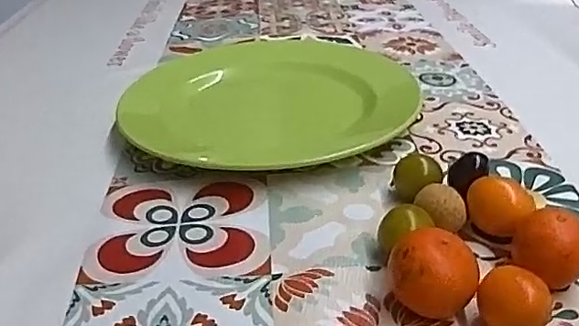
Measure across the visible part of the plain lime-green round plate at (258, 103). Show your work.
Actual size ~ 21.2 cm
Edges: (117, 110), (420, 100)
Size in pixels = sqrt((420 - 117)**2 + (110 - 100)**2) = 303 px
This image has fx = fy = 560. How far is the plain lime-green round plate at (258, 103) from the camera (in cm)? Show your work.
Depth = focal length * actual size / size in pixels = 560 * 21.2 / 303 = 39.2 cm
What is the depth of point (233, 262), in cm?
27.8
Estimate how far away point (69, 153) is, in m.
0.39
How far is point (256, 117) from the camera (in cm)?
39.3
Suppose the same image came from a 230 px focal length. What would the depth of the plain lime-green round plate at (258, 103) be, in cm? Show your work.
Depth = focal length * actual size / size in pixels = 230 * 21.2 / 303 = 16.1 cm
